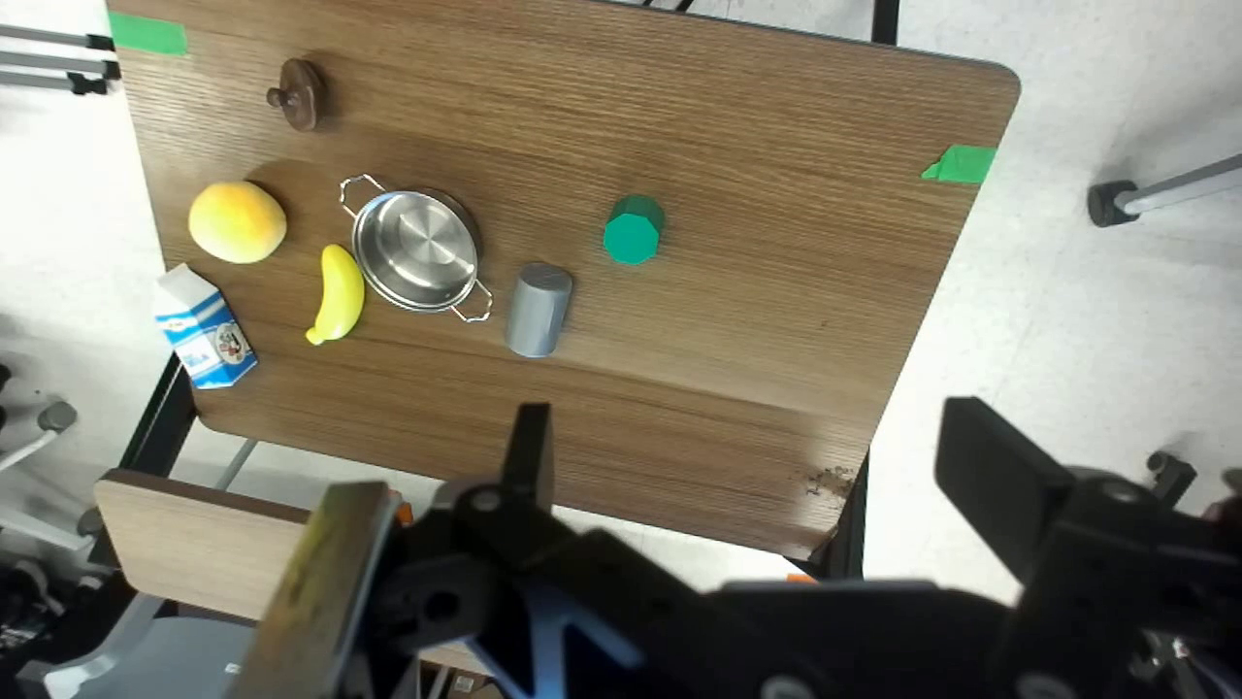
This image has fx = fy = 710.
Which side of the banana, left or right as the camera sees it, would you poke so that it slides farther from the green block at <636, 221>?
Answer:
Right.
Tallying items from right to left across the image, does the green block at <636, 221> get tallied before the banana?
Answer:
Yes.
